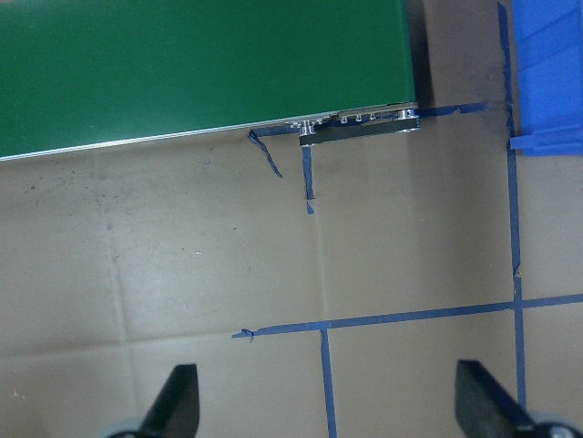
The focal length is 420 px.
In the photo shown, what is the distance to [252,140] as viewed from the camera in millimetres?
499

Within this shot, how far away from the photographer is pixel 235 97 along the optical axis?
0.42 meters

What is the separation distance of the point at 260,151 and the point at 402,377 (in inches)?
12.93

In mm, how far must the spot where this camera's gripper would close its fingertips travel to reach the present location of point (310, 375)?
396

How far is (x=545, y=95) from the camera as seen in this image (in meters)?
0.43

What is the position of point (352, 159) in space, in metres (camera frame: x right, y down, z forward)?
(0.069, -0.070, 0.500)

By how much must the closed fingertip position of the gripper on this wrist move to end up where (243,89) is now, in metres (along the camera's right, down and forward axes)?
(-0.061, -0.186, 0.263)

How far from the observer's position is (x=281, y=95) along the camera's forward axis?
0.42 metres

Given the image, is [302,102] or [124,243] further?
[124,243]

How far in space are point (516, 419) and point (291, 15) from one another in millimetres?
402

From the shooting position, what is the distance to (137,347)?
0.53 m

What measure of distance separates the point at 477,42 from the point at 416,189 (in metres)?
0.18

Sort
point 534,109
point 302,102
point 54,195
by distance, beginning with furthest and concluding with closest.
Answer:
point 54,195, point 534,109, point 302,102

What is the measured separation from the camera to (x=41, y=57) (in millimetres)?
424

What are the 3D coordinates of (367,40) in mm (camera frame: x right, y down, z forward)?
(73, -176, 418)

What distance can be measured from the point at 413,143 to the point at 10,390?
1.936 feet

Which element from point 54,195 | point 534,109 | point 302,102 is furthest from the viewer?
point 54,195

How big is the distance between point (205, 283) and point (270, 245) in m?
0.09

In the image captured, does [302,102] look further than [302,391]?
No

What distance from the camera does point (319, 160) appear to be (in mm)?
501

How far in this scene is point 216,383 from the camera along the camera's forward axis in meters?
0.53

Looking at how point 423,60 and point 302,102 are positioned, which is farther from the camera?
point 423,60

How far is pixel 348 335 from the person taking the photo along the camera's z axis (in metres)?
0.52

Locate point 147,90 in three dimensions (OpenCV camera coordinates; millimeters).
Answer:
(-147, -128, 425)

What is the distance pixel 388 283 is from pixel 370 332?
2.58 inches

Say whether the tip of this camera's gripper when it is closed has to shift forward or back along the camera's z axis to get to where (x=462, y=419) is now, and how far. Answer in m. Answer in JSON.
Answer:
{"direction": "back", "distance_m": 0.021}

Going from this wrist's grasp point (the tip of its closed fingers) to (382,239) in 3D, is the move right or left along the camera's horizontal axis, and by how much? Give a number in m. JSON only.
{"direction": "right", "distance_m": 0.095}
